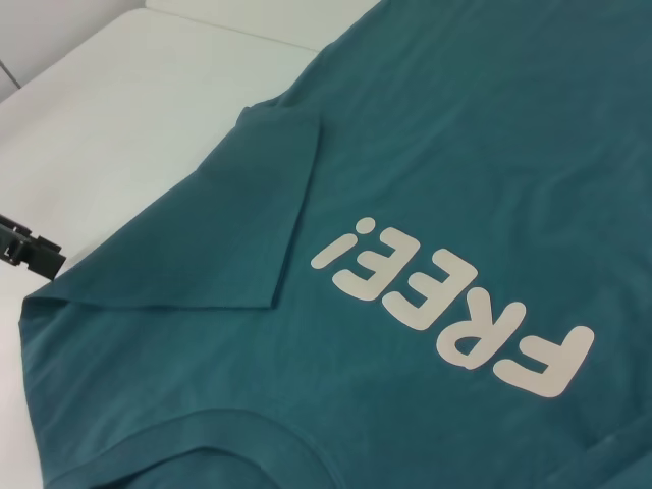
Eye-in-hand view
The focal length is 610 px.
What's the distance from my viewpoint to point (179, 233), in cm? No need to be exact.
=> 43 cm
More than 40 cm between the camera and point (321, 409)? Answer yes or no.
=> no
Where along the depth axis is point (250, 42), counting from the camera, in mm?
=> 590 mm
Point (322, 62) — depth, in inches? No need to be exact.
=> 20 in
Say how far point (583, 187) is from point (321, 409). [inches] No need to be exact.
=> 7 in
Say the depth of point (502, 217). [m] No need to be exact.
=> 0.36 m
